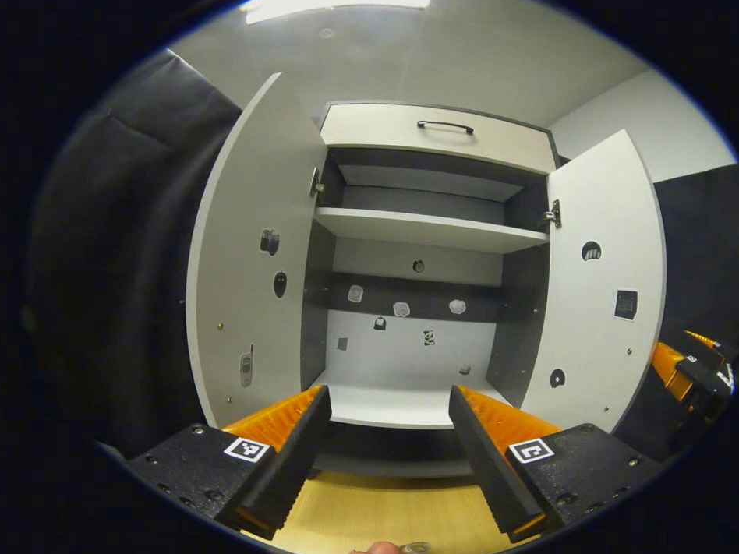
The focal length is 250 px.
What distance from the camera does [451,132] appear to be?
425 mm

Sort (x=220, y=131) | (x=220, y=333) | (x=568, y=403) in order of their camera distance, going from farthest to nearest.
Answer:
(x=220, y=131)
(x=568, y=403)
(x=220, y=333)

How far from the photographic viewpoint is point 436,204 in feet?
2.235

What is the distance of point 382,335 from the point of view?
67.1 cm

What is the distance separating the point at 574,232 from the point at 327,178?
0.500 m

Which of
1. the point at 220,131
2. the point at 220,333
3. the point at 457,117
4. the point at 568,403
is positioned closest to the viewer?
the point at 220,333

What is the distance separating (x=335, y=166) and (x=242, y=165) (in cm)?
37.9

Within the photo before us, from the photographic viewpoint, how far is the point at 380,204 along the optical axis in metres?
0.690

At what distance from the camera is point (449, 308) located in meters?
0.658

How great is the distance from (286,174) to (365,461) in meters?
0.684

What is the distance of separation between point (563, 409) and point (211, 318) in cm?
48.8

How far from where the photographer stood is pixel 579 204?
29.7 centimetres

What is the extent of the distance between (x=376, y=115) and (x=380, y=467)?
91.1cm

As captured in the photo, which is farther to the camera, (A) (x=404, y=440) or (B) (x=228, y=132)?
(B) (x=228, y=132)

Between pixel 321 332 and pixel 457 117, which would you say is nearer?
pixel 457 117

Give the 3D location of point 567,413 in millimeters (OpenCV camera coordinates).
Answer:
(297, 240, 234)

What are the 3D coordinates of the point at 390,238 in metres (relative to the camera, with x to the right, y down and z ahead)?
(0.052, -0.113, 0.627)

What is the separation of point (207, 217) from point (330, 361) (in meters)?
0.610

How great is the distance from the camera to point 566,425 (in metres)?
0.222

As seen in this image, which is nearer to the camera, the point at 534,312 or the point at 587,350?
the point at 587,350

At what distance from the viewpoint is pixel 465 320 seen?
653 mm

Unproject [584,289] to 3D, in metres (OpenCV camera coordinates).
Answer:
(0.331, 0.020, 0.280)

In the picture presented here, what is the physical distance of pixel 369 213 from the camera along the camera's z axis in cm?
45.2
